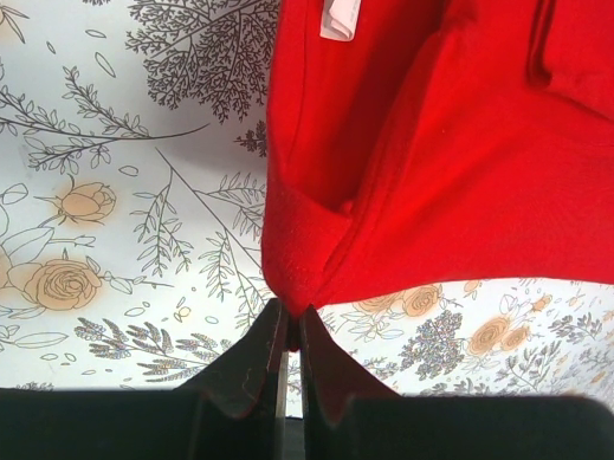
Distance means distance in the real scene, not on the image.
Input: What is the distance between the point at (45, 163) and the point at (422, 78), measured point to point? Round it. Answer in a sentence.
Output: A straight line from the point at (45, 163) to the point at (422, 78) would be 0.14 meters long.
Input: What is the distance between the point at (611, 54) and the point at (490, 28), measured point to point? Round it. Answer in a sentence.
Output: A straight line from the point at (611, 54) to the point at (490, 28) would be 0.08 meters long.
Input: What is the distance between the point at (127, 350) and the point at (1, 297), measured point to point? Round it. Answer in a sentence.
Output: A straight line from the point at (127, 350) to the point at (1, 297) would be 0.06 meters long.
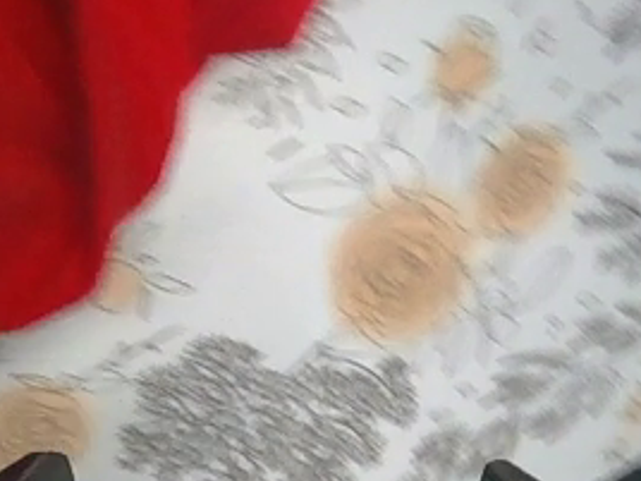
Input: What is the distance between the point at (266, 257) and the point at (376, 125), measured point to point? Round it. Answer in a sentence.
Output: A straight line from the point at (266, 257) to the point at (376, 125) would be 0.04 meters long.
Input: What is the distance between the point at (601, 168) and the point at (603, 94), measured point to point? Round it. Answer in a sentence.
Output: A straight line from the point at (601, 168) to the point at (603, 94) would be 0.02 meters long.
Input: What is the distance between the point at (32, 156) and the point at (187, 149), measured point to point? Round it. Answer in a sentence.
Output: A straight line from the point at (32, 156) to the point at (187, 149) would be 0.09 meters long.
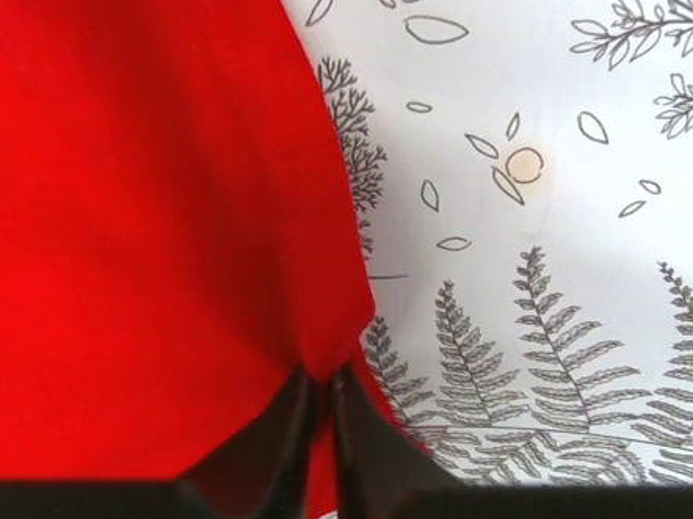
Input: What is the distance between the point at (207, 408) and the point at (455, 171), measured point to point? Round it. Answer in a sentence.
Output: A straight line from the point at (207, 408) to the point at (455, 171) would be 0.08 meters long.
Input: What is the distance between the point at (173, 5) and the point at (524, 50), measured point to point? Round it. Answer in a sentence.
Output: A straight line from the point at (173, 5) to the point at (524, 50) would be 0.06 meters long.
Input: What is the distance between the point at (38, 2) and the point at (510, 372), measured point to point? Round it. Answer in a sentence.
Output: A straight line from the point at (38, 2) to the point at (510, 372) would be 0.13 meters long.
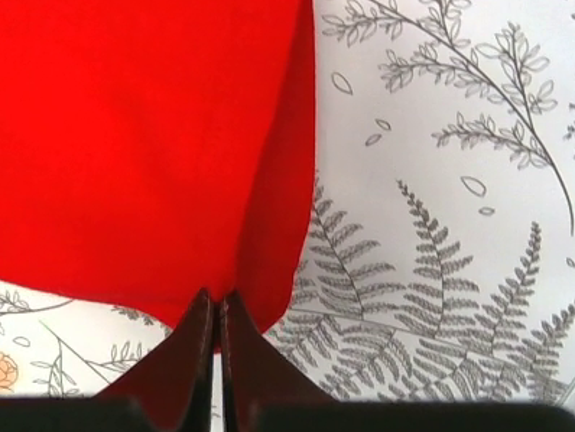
Input: What is the distance between the point at (471, 361) and the point at (460, 246), measured point to point? Round it. Answer in a sentence.
Output: A straight line from the point at (471, 361) to the point at (460, 246) would be 0.04 meters long.
Input: What is the distance between the point at (96, 247) and the point at (75, 130), measured point to point? Round it. Answer in a sentence.
Output: A straight line from the point at (96, 247) to the point at (75, 130) would be 0.04 meters long.
Input: What is the distance between the point at (429, 120) and the point at (3, 83), measured point to point? Round it. Answer in a sentence.
Output: A straight line from the point at (429, 120) to the point at (3, 83) would be 0.13 meters long.
